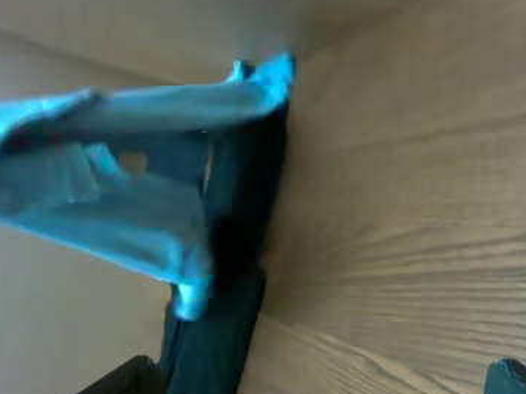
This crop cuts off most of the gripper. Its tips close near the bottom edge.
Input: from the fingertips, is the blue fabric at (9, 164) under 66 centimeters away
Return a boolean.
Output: true
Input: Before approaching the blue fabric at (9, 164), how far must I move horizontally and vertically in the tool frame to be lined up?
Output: 22.4 centimeters to the left, then 4.2 centimeters down
